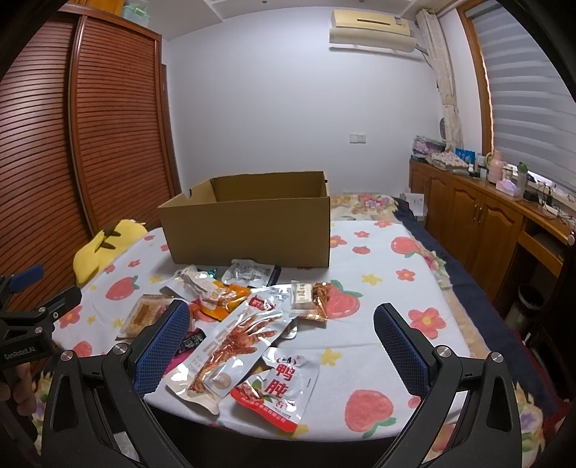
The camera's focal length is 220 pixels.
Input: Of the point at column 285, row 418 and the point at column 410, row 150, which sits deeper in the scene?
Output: The point at column 410, row 150 is farther.
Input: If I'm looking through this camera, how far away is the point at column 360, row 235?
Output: About 1.5 feet.
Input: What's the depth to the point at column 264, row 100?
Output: About 6.1 feet from the camera.
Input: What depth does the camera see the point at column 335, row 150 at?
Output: 6.7 feet.
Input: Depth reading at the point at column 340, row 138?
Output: About 6.5 feet.
